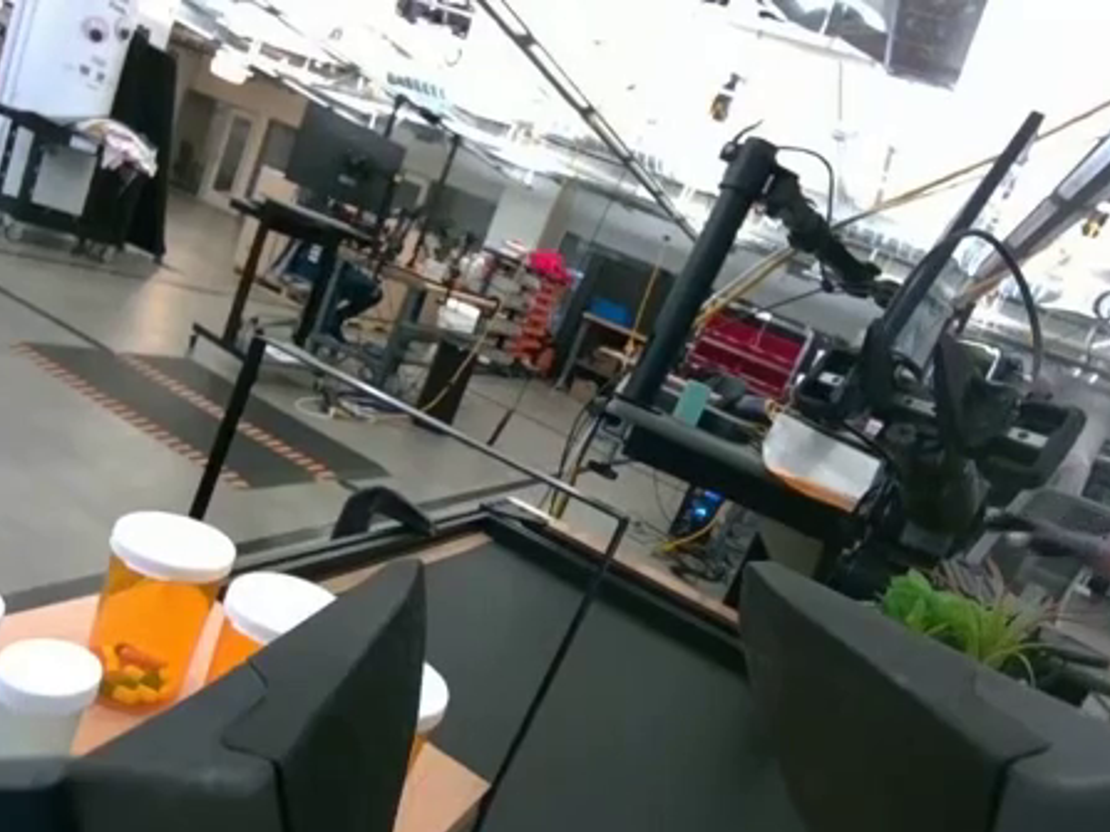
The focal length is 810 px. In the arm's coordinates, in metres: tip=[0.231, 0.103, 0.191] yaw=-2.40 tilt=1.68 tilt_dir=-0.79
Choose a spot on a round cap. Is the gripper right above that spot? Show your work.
Round cap: pixel (271, 599)
Where the gripper would land: below the image
Error right in the image ≈ -0.070 m
Error up in the image ≈ 0.214 m
Image right, in the arm's axes = (cos(yaw), sin(yaw)) = (cos(-2.40), sin(-2.40)) = (-0.737, -0.675)
Image up, in the arm's axes = (-sin(yaw), cos(yaw)) = (0.675, -0.737)
Move = error right * image right + error up * image up = -0.070 * (-0.737, -0.675) + 0.214 * (0.675, -0.737) = (0.196, -0.110) m
New position = tip + move = (0.231, 0.103) + (0.196, -0.110) = (0.427, -0.007) m
Distance to move = sqrt(0.196^2 + (-0.110)^2) = 0.225 m
Lined up (within 0.02 m)? 0.225 >= 0.02, so no
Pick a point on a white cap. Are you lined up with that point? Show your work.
White cap: pixel (172, 547)
Where the gripper would land: below the image
Error right in the image ≈ -0.119 m
Error up in the image ≈ 0.224 m
Image right, in the arm's axes = (cos(yaw), sin(yaw)) = (cos(-2.40), sin(-2.40)) = (-0.737, -0.675)
Image up, in the arm's axes = (-sin(yaw), cos(yaw)) = (0.675, -0.737)
Move = error right * image right + error up * image up = -0.119 * (-0.737, -0.675) + 0.224 * (0.675, -0.737) = (0.239, -0.085) m
New position = tip + move = (0.231, 0.103) + (0.239, -0.085) = (0.470, 0.018) m
Distance to move = sqrt(0.239^2 + (-0.085)^2) = 0.254 m
Lined up (within 0.02 m)? 0.254 >= 0.02, so no
